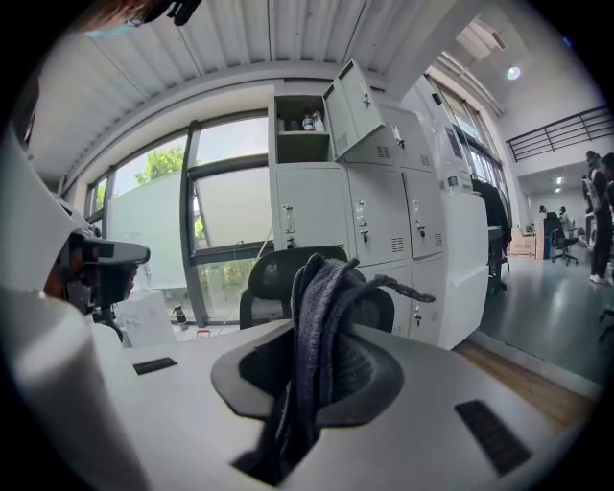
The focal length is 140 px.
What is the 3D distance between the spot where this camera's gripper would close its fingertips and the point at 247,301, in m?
0.515

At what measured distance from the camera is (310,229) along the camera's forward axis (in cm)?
56.2

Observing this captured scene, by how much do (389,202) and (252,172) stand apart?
4.280 feet

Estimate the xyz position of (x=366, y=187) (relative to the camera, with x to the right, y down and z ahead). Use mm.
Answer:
(243, -261, 592)

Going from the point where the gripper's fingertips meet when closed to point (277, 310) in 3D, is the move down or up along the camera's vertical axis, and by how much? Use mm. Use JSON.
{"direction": "down", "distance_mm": 186}

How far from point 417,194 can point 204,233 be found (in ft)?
5.741

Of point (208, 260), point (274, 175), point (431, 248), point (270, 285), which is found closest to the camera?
point (270, 285)

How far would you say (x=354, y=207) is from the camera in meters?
0.585

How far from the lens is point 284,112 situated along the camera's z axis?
64.1 cm

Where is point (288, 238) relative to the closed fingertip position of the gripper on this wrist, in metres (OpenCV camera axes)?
(-0.078, -0.085, 0.445)

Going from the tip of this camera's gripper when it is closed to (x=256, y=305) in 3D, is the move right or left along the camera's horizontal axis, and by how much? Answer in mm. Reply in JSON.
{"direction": "left", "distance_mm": 203}

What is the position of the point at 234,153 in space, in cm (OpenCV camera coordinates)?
(-79.3, -97.2, 127.1)

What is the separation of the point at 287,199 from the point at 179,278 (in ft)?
4.948

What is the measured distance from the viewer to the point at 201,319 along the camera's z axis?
3.923 feet

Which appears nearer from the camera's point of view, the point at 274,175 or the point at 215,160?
the point at 274,175

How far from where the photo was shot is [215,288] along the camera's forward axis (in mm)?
1282

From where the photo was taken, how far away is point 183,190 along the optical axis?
1114 millimetres

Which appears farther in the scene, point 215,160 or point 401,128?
point 215,160

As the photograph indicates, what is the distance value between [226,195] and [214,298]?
1.058m

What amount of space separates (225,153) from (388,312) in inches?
72.53

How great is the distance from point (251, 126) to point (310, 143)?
1.200m

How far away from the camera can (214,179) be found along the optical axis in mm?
1266

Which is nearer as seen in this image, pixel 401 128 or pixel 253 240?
pixel 401 128

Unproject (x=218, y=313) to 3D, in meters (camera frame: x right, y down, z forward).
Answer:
(-0.964, 0.694, 1.298)

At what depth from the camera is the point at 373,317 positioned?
0.372m

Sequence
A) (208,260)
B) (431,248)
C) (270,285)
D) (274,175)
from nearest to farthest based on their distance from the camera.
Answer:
(270,285)
(274,175)
(431,248)
(208,260)

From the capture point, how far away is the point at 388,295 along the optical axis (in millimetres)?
367
